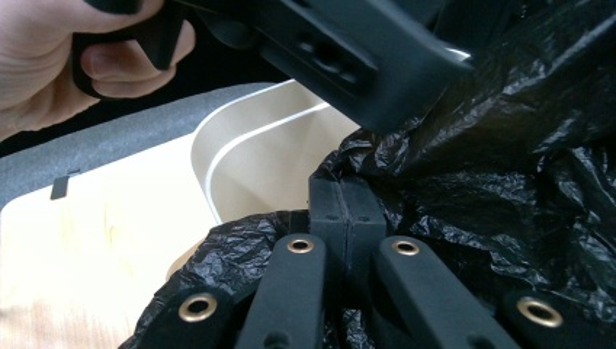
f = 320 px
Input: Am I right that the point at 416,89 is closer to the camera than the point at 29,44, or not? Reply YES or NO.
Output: YES
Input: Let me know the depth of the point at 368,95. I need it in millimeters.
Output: Around 74 millimetres
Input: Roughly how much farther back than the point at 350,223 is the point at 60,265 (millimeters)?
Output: Around 332 millimetres
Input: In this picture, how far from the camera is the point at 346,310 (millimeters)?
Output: Around 85 millimetres
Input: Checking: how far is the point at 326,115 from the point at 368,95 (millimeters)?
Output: Around 112 millimetres
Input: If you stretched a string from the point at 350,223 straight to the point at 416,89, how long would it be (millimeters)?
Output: Around 35 millimetres
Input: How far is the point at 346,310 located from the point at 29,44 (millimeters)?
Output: Around 120 millimetres
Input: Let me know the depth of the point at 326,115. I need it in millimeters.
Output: Around 186 millimetres
